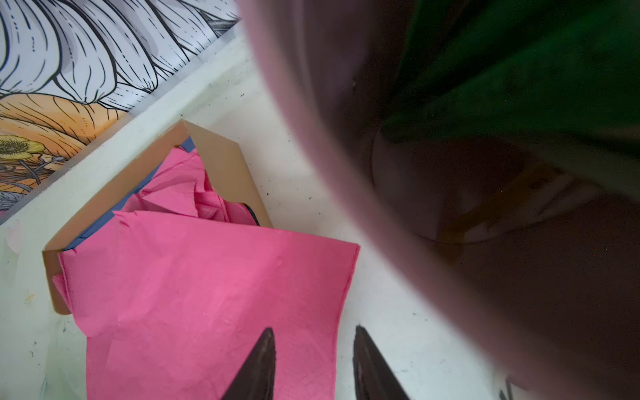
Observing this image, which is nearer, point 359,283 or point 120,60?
point 359,283

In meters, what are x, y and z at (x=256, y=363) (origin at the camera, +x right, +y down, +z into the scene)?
(-0.018, 0.045, 0.070)

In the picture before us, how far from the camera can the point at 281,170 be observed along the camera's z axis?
19.7 cm

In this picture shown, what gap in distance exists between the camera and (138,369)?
0.599 feet

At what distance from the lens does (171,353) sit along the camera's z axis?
0.174 metres

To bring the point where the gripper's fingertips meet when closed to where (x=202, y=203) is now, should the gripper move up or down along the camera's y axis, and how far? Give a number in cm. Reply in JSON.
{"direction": "up", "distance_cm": 5.4}

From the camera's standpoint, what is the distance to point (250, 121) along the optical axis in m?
0.212

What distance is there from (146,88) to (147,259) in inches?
7.71

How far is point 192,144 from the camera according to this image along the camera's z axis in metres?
0.169

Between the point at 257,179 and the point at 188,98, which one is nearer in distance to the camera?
the point at 257,179

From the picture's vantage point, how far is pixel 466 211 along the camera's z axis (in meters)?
0.145

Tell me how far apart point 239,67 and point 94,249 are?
21.3 centimetres

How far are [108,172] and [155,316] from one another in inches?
8.62

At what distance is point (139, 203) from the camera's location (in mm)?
184

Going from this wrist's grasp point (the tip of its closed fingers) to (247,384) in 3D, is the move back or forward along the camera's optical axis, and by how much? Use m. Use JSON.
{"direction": "back", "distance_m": 0.032}

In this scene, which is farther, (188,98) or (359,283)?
(188,98)

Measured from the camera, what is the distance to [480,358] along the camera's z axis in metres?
0.147

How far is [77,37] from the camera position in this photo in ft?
0.643

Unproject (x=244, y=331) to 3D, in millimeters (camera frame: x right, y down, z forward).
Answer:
(-49, 80, 157)

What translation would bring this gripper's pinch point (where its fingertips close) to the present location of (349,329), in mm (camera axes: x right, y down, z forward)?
(27, 37, 81)

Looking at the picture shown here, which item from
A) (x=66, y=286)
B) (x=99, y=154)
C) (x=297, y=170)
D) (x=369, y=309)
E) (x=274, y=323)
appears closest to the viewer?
(x=274, y=323)

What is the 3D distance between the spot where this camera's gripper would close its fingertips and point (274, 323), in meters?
0.065

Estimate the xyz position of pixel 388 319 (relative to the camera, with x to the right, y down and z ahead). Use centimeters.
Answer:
(5.5, 7.6, 16.6)

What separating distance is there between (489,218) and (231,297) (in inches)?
7.04

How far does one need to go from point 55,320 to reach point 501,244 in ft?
1.749

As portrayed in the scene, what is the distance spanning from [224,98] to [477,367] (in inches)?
11.58

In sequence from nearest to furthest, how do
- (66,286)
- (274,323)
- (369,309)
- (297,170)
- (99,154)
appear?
(274,323) < (369,309) < (297,170) < (66,286) < (99,154)
